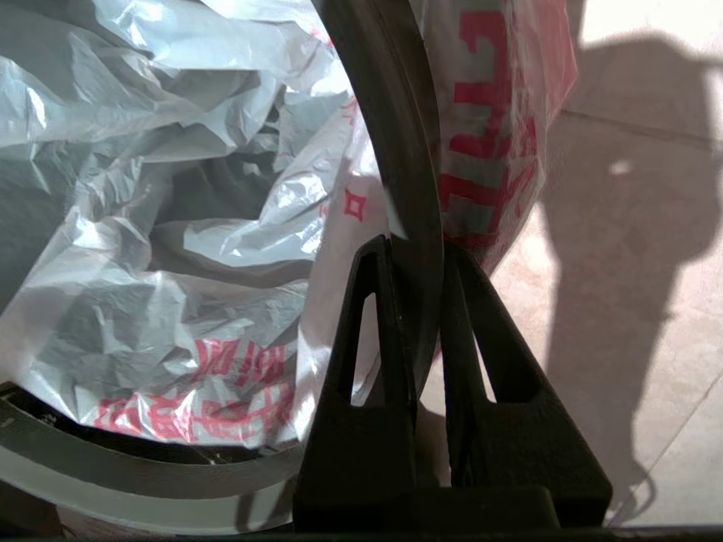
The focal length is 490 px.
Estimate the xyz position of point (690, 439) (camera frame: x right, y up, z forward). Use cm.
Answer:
(32.5, -16.7, 46.5)

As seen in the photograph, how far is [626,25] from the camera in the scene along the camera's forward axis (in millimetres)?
305

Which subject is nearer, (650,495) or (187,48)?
(187,48)

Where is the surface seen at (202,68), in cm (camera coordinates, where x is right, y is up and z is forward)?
(-7.2, 9.2, 22.2)

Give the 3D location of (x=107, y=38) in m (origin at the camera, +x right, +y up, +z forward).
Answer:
(-0.112, 0.102, 0.216)

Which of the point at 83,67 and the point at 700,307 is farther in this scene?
the point at 700,307

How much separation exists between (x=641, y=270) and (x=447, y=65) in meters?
0.354

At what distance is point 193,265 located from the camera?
0.243 m

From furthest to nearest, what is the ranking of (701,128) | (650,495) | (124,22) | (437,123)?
(650,495) → (701,128) → (124,22) → (437,123)

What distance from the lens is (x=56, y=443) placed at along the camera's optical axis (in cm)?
20.7

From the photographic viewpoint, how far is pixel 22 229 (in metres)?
0.222

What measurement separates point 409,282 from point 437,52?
0.055m

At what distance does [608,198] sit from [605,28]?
0.400 ft

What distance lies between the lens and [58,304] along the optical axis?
0.739 ft

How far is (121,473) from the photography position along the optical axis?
202 mm

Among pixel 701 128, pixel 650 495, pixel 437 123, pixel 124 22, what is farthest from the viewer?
pixel 650 495

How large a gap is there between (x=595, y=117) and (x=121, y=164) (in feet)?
1.006

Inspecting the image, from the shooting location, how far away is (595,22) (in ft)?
1.016

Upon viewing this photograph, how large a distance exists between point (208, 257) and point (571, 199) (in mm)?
281

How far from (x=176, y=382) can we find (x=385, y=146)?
157mm

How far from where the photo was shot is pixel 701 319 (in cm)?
39.8

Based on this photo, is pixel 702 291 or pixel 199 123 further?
pixel 702 291

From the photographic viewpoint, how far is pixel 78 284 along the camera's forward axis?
0.228 meters
